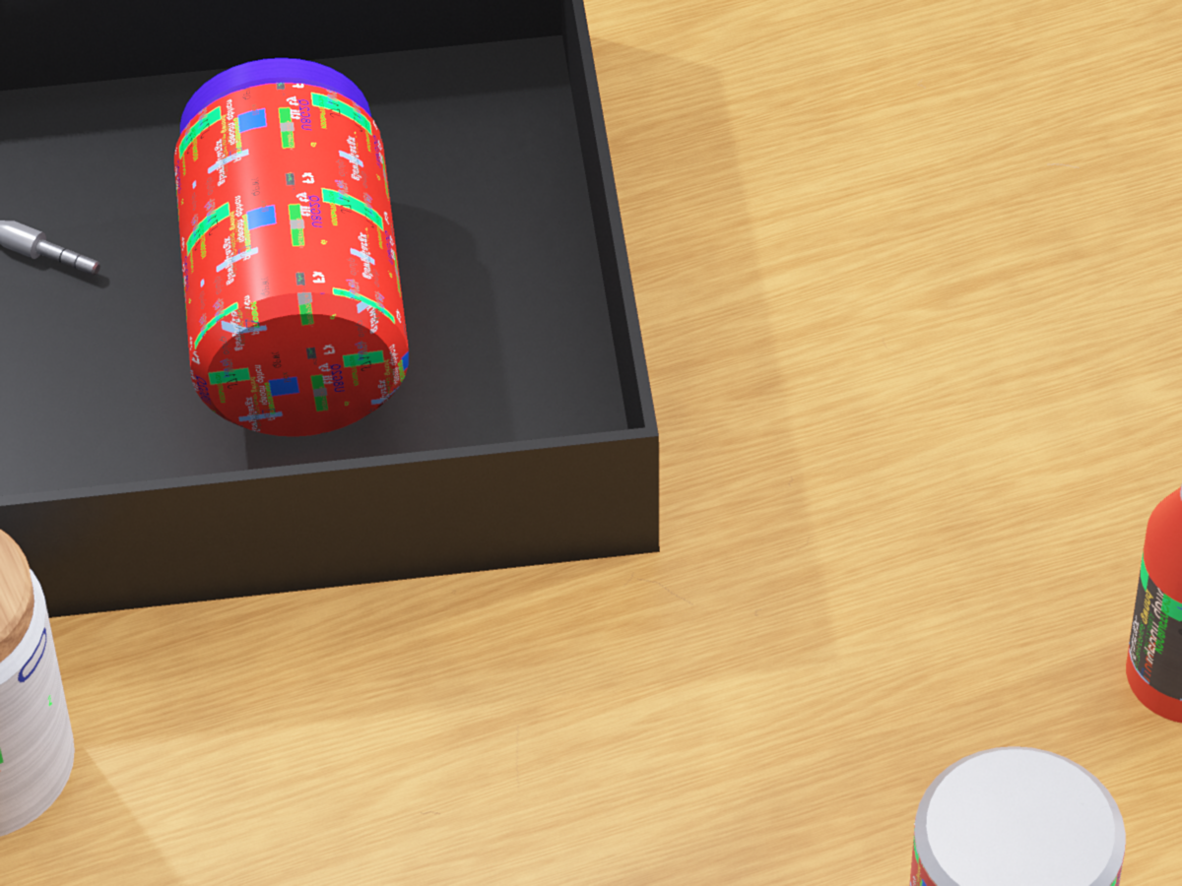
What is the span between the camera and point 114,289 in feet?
5.568

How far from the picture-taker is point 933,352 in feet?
5.483

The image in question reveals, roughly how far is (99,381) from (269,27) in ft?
0.647

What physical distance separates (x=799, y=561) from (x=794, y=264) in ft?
0.527

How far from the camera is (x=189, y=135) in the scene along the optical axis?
165.7 centimetres

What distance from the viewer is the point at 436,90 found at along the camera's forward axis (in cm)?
176.9

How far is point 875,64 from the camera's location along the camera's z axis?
177.8 centimetres

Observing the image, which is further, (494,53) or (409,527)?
(494,53)

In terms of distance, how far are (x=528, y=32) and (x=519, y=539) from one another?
0.298 metres

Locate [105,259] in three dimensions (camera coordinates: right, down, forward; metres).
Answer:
(-0.209, -0.079, 1.708)

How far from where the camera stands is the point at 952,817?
1.393m

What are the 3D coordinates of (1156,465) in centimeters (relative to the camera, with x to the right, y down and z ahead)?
(23.3, 0.9, 163.1)

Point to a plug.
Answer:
(38,246)

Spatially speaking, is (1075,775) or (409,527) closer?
(1075,775)

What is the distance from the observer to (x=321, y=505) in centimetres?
155.6

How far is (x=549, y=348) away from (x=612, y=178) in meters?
0.083

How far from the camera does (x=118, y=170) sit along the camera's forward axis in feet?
5.712

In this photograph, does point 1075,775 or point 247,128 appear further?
point 247,128
